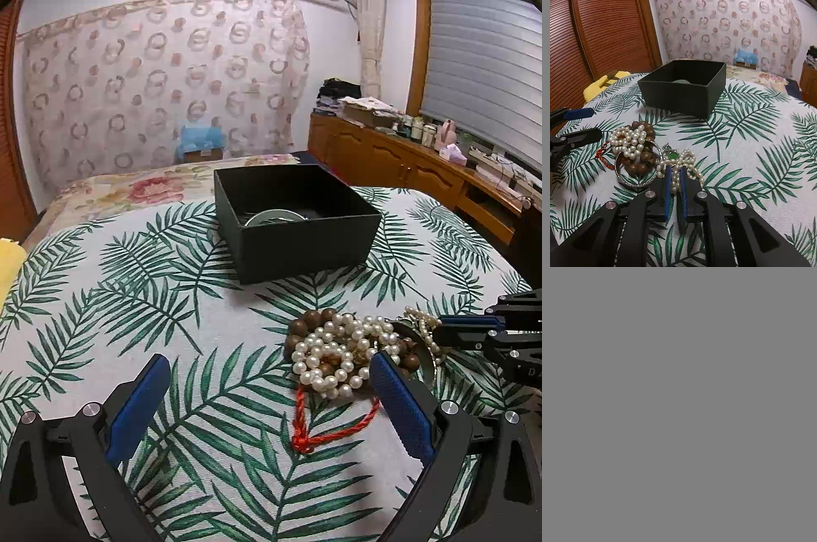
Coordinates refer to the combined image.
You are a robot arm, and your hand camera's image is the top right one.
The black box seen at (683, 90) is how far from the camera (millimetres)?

Somewhere near 171 millimetres.

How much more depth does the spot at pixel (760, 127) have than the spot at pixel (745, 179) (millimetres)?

47 millimetres.

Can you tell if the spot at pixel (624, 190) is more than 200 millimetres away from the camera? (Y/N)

N

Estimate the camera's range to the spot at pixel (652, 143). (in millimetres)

It's roughly 147 millimetres from the lens.

